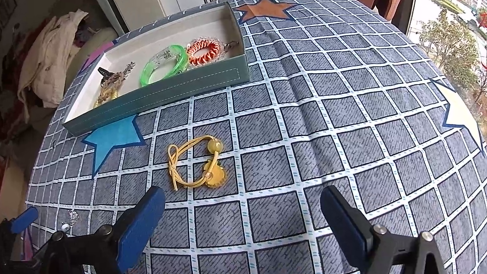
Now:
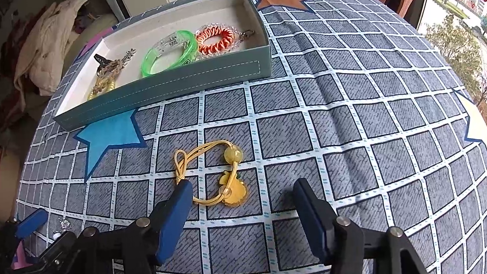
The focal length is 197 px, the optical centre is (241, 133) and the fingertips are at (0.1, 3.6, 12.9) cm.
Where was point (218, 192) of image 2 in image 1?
[202, 176]
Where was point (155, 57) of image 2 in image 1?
[152, 69]
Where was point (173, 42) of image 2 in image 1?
[167, 56]
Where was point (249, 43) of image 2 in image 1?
[233, 53]
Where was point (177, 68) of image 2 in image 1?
[170, 78]
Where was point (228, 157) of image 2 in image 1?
[210, 148]
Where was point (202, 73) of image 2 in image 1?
[190, 81]
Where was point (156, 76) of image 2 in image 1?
[153, 85]
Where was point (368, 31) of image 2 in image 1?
[345, 33]
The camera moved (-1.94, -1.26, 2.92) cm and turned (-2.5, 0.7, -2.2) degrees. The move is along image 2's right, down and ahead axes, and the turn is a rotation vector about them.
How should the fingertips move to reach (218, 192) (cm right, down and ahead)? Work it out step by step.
Match in image 1: (202, 176)
Lens distortion: small
Without the rotation = (202, 176) rotated by (2.5, -0.7, 2.2) degrees = (198, 166)
Parallax in y = 166 − 192 = -26 px
Pixels from centre = 166 − 133 = 33 px
Depth = (focal length × move down − pixels from centre × move ahead) / parallax = (197 × (-1.26) − 33 × 2.92) / (-26) = (-248.22 − 96.36) / (-26) = -344.58 / (-26) = 13.3 cm
Right of the camera ≈ -1.6 cm
Down from the camera ≈ 4.1 cm
From the fingertips = (right, down, depth) − fingertips = (-1.6, 4.1, 13.3) − (0.1, 3.6, 12.9) = (-1.7, 0.5, 0.4) cm
Between the fingers? yes
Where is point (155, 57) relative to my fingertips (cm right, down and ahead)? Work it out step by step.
Match in image 1: (152, 69)
Lens distortion: too large to triangulate
Depth ≈ 22.5 cm
Right of the camera ≈ -11.3 cm
Down from the camera ≈ -10.0 cm
From the fingertips = (right, down, depth) − fingertips = (-11.3, -10.0, 22.5) − (0.1, 3.6, 12.9) = (-11.4, -13.6, 9.6) cm
Between the fingers? no
